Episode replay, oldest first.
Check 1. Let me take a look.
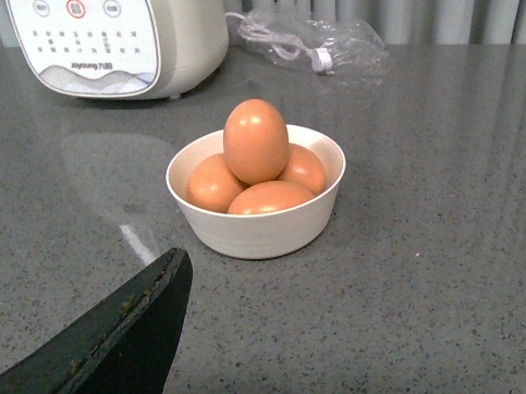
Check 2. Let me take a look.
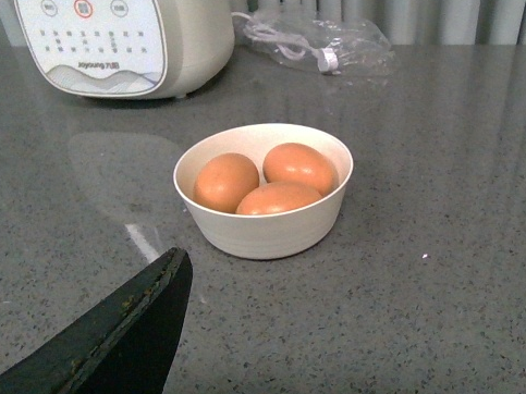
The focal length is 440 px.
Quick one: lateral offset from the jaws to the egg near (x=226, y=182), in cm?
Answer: Looks like 7.3 cm to the left.
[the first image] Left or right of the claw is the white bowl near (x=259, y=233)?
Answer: Confirmed: left.
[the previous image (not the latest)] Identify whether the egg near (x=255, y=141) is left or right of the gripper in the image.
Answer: Left!
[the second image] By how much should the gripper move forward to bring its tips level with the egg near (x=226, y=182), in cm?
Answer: 16.3 cm ahead.
